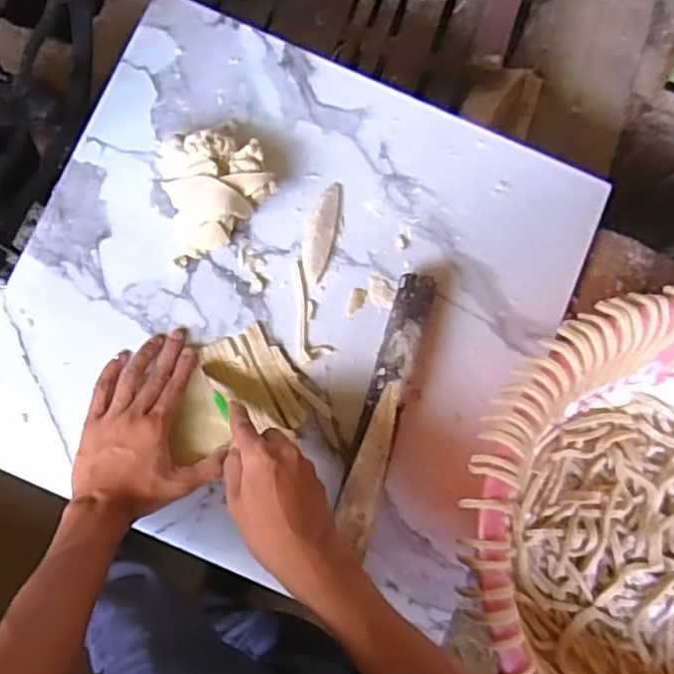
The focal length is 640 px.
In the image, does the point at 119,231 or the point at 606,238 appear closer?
the point at 119,231

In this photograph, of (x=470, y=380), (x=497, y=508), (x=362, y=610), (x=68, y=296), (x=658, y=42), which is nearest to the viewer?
(x=362, y=610)

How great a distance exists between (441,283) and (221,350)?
22.2cm

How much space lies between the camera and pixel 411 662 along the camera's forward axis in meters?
0.39

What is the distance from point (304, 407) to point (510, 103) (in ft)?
2.52

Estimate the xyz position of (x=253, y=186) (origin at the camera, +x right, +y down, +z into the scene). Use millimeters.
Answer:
(-80, -134, 603)

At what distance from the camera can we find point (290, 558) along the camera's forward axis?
1.398ft

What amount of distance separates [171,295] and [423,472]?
0.29 m

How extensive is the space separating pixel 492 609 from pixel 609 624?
7.33 inches

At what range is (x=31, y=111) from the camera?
60.3 centimetres

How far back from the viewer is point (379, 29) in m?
1.20

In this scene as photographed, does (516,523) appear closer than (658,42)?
Yes

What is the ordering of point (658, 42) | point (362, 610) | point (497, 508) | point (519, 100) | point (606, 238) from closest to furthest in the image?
point (362, 610)
point (497, 508)
point (606, 238)
point (658, 42)
point (519, 100)

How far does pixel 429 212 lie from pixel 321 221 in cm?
11.3

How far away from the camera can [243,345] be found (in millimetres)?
595

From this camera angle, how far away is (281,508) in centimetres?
44.5

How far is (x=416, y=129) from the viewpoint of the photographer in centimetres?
69.8

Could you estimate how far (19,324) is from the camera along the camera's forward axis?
55.9 centimetres

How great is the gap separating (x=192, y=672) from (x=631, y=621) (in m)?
0.41

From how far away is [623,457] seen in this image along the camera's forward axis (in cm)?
64.7

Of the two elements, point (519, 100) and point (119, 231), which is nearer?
point (119, 231)

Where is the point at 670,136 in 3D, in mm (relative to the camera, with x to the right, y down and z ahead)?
(452, -270, 1042)

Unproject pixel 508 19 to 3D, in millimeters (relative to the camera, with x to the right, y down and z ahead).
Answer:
(256, -493, 1158)
